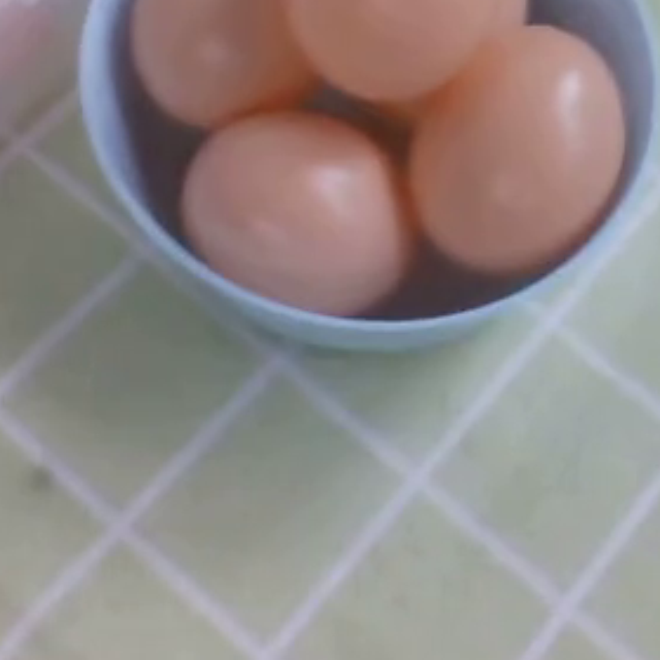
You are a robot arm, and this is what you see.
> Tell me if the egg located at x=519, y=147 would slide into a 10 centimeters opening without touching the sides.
Yes.
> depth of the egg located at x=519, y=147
It's 11.0 inches away.
